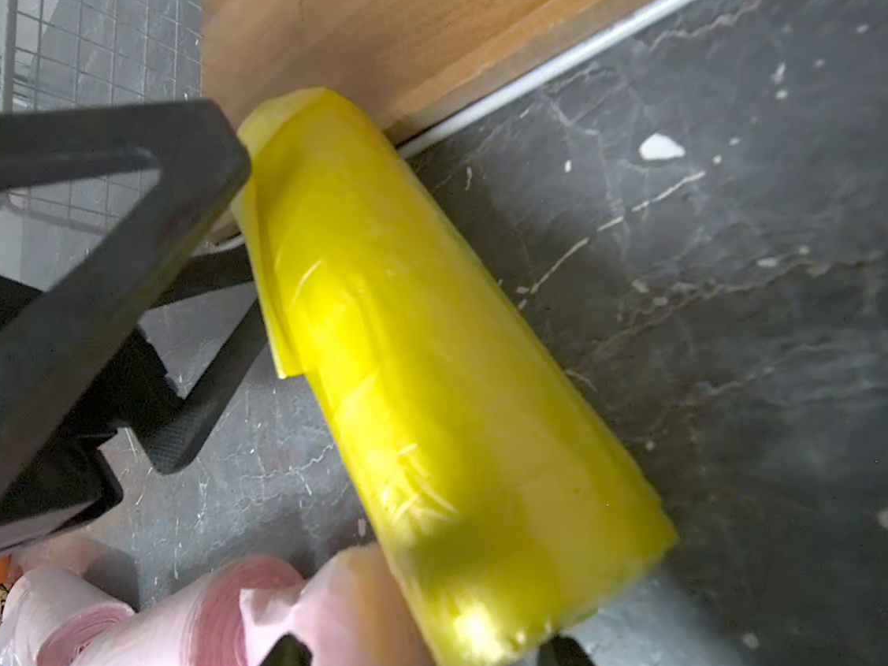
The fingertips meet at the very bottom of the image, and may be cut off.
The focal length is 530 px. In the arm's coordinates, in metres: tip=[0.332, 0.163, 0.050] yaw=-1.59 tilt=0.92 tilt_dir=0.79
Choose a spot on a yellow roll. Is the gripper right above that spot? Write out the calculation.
Yellow roll: at (519, 521)
Going straight down, the gripper lands at: (434, 658)
Error right in the picture ≈ 0.016 m
Error up in the picture ≈ 0.024 m
Picture right, in the arm's axes = (cos(yaw), sin(yaw)) = (cos(-1.59), sin(-1.59)) = (-0.019, -1.000)
Picture up, in the arm's axes = (-sin(yaw), cos(yaw)) = (1.000, -0.019)
Move = error right × picture right + error up × picture up = 0.016 × (-0.019, -1.000) + 0.024 × (1.000, -0.019) = (0.024, -0.016) m
New position = tip + move = (0.332, 0.163) + (0.024, -0.016) = (0.356, 0.147) m
Length of the move = √(0.024² + (-0.016)²) = 0.029 m
Lined up (within 0.02 m)? 0.029 ≥ 0.02, so no
